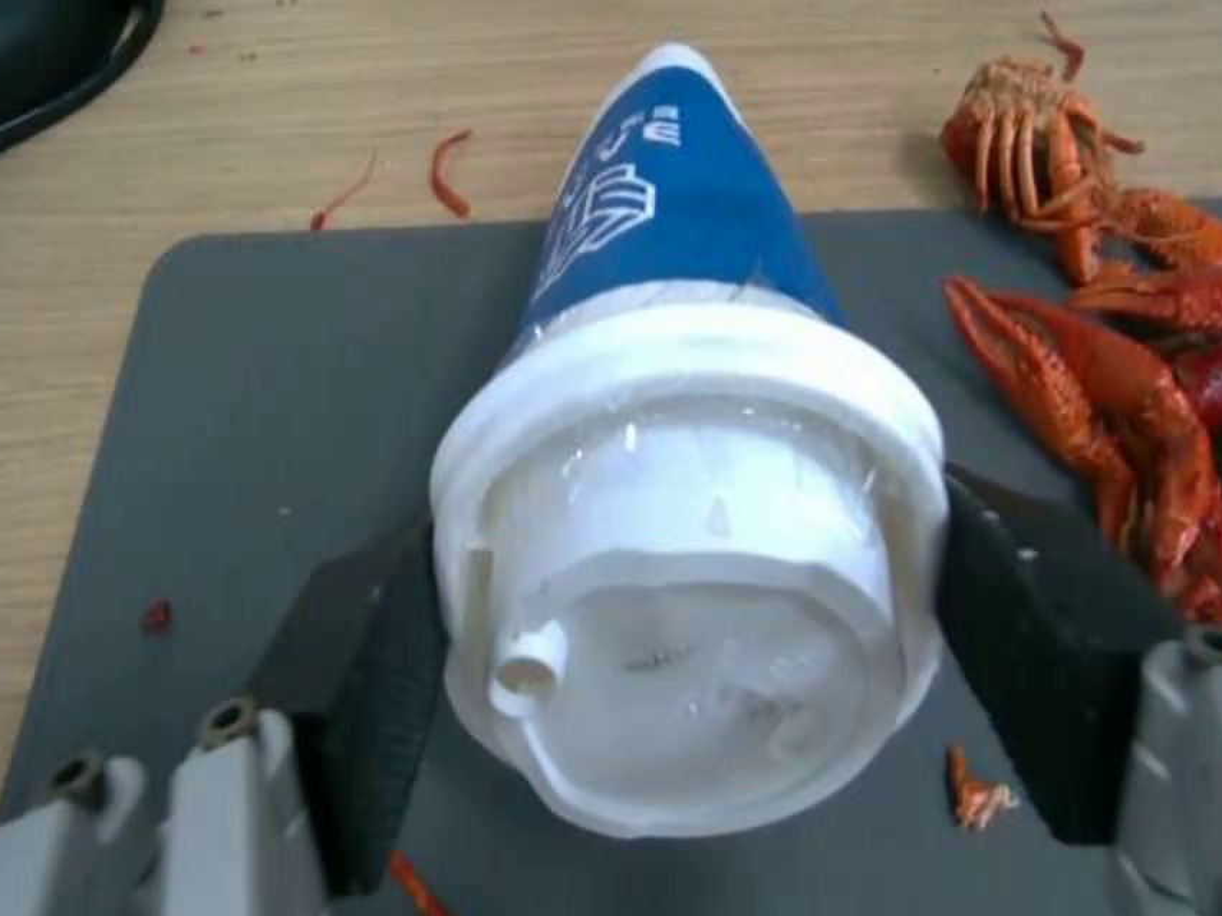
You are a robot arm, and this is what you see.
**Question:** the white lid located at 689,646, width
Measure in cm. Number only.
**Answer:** 8.3

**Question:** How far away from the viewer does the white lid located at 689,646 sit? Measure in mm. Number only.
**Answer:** 110

